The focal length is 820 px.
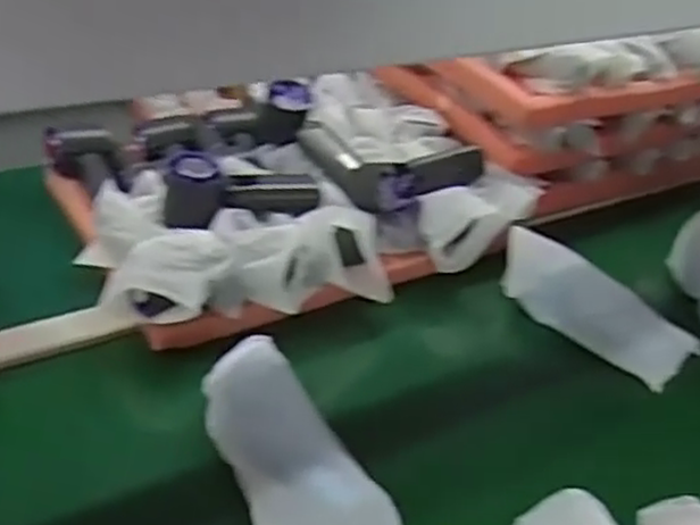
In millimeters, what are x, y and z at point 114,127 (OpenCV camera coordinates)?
(-281, -161, 989)

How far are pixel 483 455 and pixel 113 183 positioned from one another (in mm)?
449

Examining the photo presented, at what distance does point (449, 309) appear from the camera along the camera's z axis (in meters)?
0.89

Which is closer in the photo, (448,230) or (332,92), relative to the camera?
(448,230)

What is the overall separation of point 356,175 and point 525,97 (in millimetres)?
229

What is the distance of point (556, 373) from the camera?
2.609 ft

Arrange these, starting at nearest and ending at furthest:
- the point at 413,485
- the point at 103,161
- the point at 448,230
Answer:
the point at 413,485, the point at 448,230, the point at 103,161

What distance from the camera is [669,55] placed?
1022mm

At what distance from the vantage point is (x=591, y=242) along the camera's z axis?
119.2cm

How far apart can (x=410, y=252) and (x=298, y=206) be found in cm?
12.7

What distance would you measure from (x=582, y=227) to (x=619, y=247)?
67mm

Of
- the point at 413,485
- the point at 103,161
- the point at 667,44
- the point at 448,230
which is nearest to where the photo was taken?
the point at 413,485

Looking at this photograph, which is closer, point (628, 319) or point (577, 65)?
point (628, 319)

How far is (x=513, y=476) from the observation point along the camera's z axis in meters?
0.74

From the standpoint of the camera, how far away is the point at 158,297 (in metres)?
0.71

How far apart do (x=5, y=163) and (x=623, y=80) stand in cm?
78.2

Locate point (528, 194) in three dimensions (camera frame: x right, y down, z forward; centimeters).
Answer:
(19.5, -7.4, 89.5)

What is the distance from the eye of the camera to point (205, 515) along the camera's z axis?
655 millimetres

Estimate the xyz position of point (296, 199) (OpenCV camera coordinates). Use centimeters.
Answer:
(-5.4, -6.3, 82.7)

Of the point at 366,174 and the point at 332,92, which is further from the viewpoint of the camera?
the point at 332,92

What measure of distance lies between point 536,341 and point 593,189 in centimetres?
32.2

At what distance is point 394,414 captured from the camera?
792 mm

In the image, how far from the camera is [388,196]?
820mm
